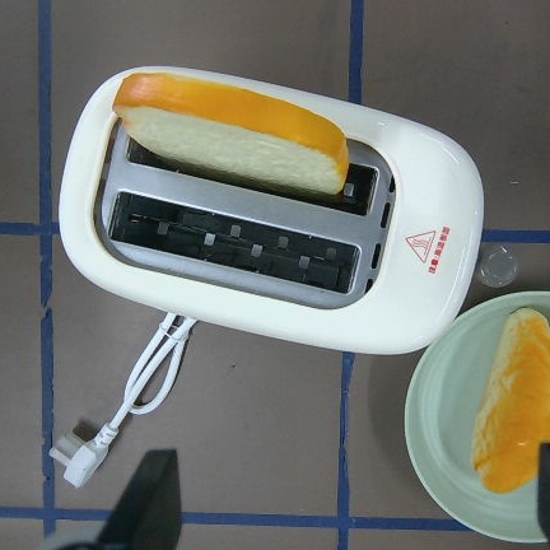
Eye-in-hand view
[request] is the toaster over 200 millimeters wide
Answer in JSON.
[reply] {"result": false}
[request] Let me know the depth of the toaster. (in millimeters) No need to be exact. Answer in JSON.
[reply] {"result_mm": 306}
[request] Tell me how long the toaster is, end to end. (in millimeters) No need to be exact. Answer in JSON.
[reply] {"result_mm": 218}
